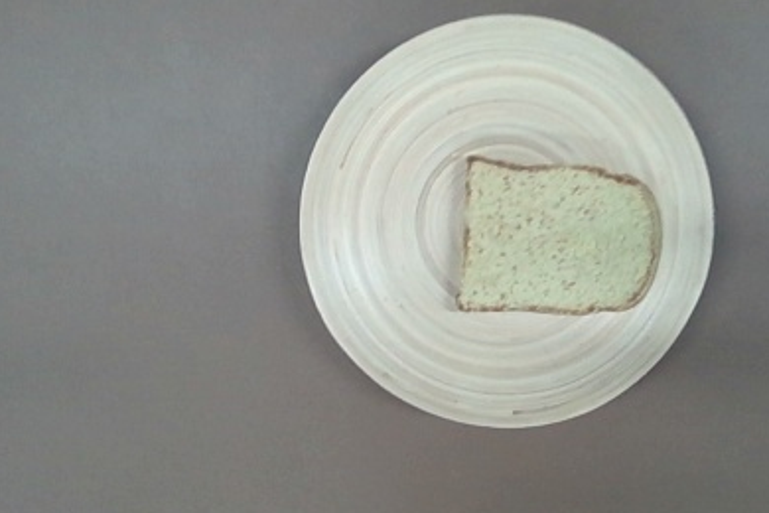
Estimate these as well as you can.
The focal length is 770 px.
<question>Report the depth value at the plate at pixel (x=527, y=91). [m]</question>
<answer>about 0.563 m</answer>
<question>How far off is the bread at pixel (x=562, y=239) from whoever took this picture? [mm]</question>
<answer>about 567 mm</answer>
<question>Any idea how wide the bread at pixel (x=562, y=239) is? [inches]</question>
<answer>about 5.7 in</answer>
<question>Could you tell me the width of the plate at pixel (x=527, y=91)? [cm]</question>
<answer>about 30.2 cm</answer>
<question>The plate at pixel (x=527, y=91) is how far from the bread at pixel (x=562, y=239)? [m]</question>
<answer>about 0.112 m</answer>
